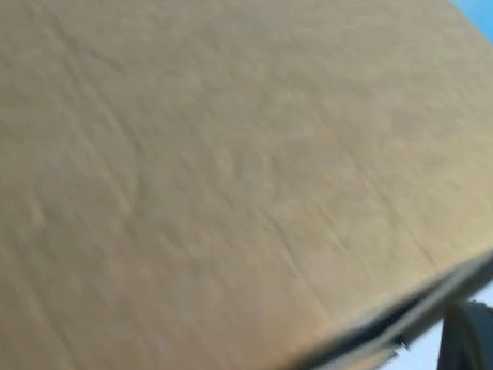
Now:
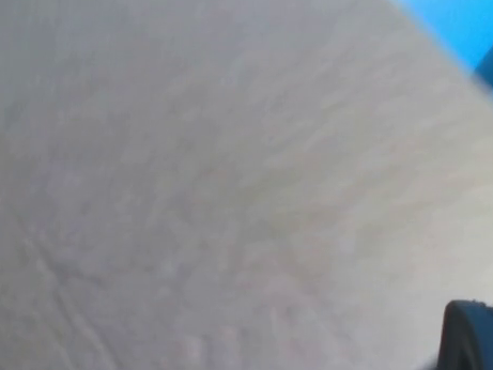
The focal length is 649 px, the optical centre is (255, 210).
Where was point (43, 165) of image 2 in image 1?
out of view
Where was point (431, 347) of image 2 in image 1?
[487, 218]
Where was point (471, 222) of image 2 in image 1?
out of view
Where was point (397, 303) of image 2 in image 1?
[451, 168]
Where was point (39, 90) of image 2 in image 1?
out of view
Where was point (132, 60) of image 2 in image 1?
out of view
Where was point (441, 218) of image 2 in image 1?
[490, 110]
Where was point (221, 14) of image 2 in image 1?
out of view
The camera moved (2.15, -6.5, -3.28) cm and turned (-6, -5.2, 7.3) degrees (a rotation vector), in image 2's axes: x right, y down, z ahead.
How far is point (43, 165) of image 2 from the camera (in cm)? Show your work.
In image 1: out of view, so can't triangulate
Depth: about 18.6 cm
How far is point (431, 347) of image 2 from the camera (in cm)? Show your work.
In image 1: (487, 218)
Lens distortion: small
With the camera's turn undone = (487, 218) rotated by (6, 5.2, -7.3) degrees = (552, 114)
Parallax in y = 114 - 347 = -233 px
Pixels from centre = 114 - 210 = -96 px
Depth = (focal length * move down - pixels from centre * move ahead) / parallax = (649 * (-6.5) - (-96) * (-3.28)) / (-233) = (-4218.5 - 314.88) / (-233) = -4533.38 / (-233) = 19.5 cm
